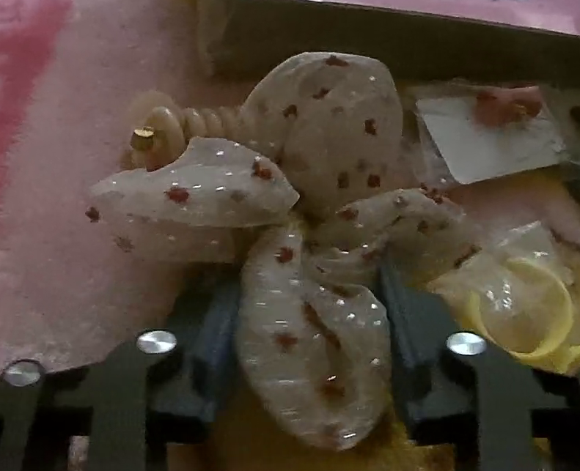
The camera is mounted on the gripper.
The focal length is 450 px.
Of the two, the point at 130,291 and the point at 416,173, the farther is the point at 416,173.
Of the two, the point at 115,296 and the point at 43,37, the farther is the point at 43,37.
Of the two, the point at 416,98 and the point at 487,297, the farther is the point at 416,98.
The distance from the camera to the point at 114,328 is 0.119 m.
From the point at 43,37 to the point at 487,297 it is 0.197 m.
The distance of the point at 130,291 from the point at 416,98 is about 0.124 m.
